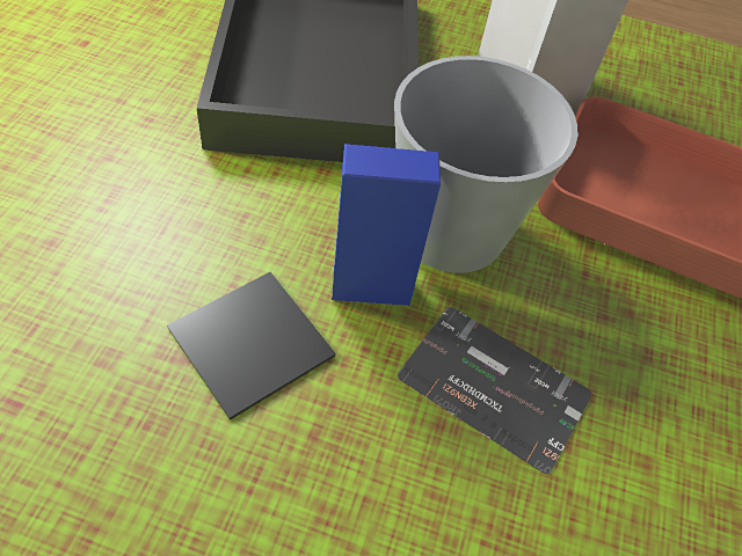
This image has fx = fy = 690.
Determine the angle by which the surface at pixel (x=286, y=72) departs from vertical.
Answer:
90 degrees.
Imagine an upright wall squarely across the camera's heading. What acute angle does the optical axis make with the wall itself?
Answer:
36 degrees.
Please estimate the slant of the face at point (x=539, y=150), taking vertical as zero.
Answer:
9 degrees.
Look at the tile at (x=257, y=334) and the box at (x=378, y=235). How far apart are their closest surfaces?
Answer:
0.7 in.
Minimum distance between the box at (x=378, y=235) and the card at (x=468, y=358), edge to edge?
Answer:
0.7 in.
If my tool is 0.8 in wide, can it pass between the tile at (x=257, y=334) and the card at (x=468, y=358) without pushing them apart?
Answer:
Yep.
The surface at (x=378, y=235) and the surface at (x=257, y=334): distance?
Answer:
3.2 in.
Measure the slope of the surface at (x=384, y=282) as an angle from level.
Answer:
90 degrees.
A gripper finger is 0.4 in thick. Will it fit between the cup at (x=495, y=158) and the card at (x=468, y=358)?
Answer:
Yep.
